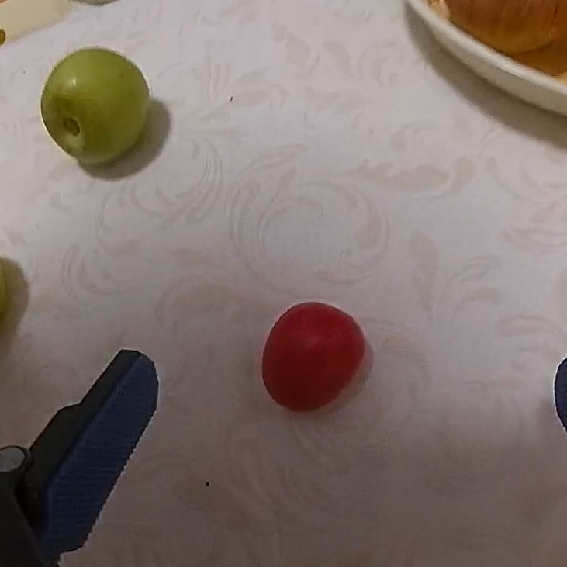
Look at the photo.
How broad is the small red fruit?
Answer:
30 mm.
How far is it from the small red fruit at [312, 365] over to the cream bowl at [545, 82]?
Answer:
131 mm.
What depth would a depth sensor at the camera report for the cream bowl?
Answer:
165 mm.
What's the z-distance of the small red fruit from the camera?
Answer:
135 mm.
